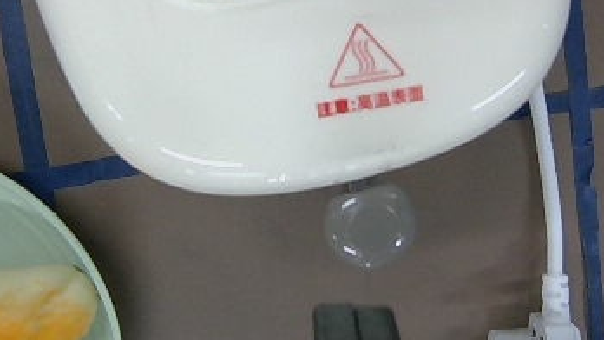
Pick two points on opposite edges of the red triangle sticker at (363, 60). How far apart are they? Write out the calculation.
Physical span ≈ 1.4 cm
Edge pixels: (358, 24), (367, 83)
Apparent span = √((367 - 358)² + (83 - 24)²) = 60 px
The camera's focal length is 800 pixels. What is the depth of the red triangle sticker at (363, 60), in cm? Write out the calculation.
Depth = focal length · physical span / apparent span = 800 · 1.4 / 60 = 18.7 cm
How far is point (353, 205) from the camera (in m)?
0.209
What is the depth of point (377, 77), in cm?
18.6
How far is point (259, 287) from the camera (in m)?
0.351
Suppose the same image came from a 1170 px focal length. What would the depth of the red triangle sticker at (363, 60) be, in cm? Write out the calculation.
Depth = focal length · physical span / apparent span = 1170 · 1.4 / 60 = 27.3 cm
